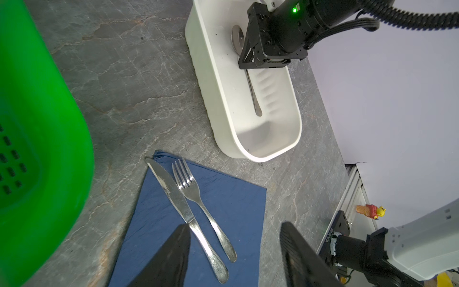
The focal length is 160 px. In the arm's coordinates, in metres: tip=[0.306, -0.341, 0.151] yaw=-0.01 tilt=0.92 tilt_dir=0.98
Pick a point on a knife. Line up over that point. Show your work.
Knife: pixel (181, 203)
Where the gripper would land: (167, 210)
Offset right in the image ≈ 0.017 m
Offset up in the image ≈ 0.007 m
Image right, in the arm's axes = (cos(yaw), sin(yaw)) = (cos(-0.01), sin(-0.01)) = (1.000, -0.010)
Image up, in the arm's axes = (-sin(yaw), cos(yaw)) = (0.010, 1.000)
Move = offset right × image right + offset up × image up = 0.017 × (1.000, -0.010) + 0.007 × (0.010, 1.000) = (0.017, 0.007) m
Goal = tip + move = (0.306, -0.341) + (0.017, 0.007) = (0.323, -0.334) m
Length of the move = √(0.017² + 0.007²) = 0.018 m
Lined up before the move (within 0.02 m)? 0.018 < 0.02, so yes
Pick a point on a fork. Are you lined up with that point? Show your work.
Fork: pixel (196, 196)
Where the gripper would land: (167, 210)
Offset right in the image ≈ 0.037 m
Offset up in the image ≈ 0.014 m
Image right, in the arm's axes = (cos(yaw), sin(yaw)) = (cos(-0.01), sin(-0.01)) = (1.000, -0.010)
Image up, in the arm's axes = (-sin(yaw), cos(yaw)) = (0.010, 1.000)
Move = offset right × image right + offset up × image up = 0.037 × (1.000, -0.010) + 0.014 × (0.010, 1.000) = (0.037, 0.014) m
Goal = tip + move = (0.306, -0.341) + (0.037, 0.014) = (0.343, -0.327) m
Length of the move = √(0.037² + 0.014²) = 0.040 m
Lined up (within 0.02 m)? 0.040 ≥ 0.02, so no
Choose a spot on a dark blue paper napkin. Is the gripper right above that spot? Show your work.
Dark blue paper napkin: pixel (231, 198)
Where the gripper would land: (167, 210)
Offset right in the image ≈ 0.096 m
Offset up in the image ≈ 0.010 m
Image right, in the arm's axes = (cos(yaw), sin(yaw)) = (cos(-0.01), sin(-0.01)) = (1.000, -0.010)
Image up, in the arm's axes = (-sin(yaw), cos(yaw)) = (0.010, 1.000)
Move = offset right × image right + offset up × image up = 0.096 × (1.000, -0.010) + 0.010 × (0.010, 1.000) = (0.096, 0.009) m
Goal = tip + move = (0.306, -0.341) + (0.096, 0.009) = (0.402, -0.332) m
Length of the move = √(0.096² + 0.009²) = 0.096 m
Lined up (within 0.02 m)? 0.096 ≥ 0.02, so no
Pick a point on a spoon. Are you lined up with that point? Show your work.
Spoon: pixel (253, 94)
Where the gripper would land: (167, 210)
Offset right in the image ≈ 0.146 m
Offset up in the image ≈ 0.192 m
Image right, in the arm's axes = (cos(yaw), sin(yaw)) = (cos(-0.01), sin(-0.01)) = (1.000, -0.010)
Image up, in the arm's axes = (-sin(yaw), cos(yaw)) = (0.010, 1.000)
Move = offset right × image right + offset up × image up = 0.146 × (1.000, -0.010) + 0.192 × (0.010, 1.000) = (0.148, 0.191) m
Goal = tip + move = (0.306, -0.341) + (0.148, 0.191) = (0.454, -0.150) m
Length of the move = √(0.148² + 0.191²) = 0.242 m
Lined up (within 0.02 m)? 0.242 ≥ 0.02, so no
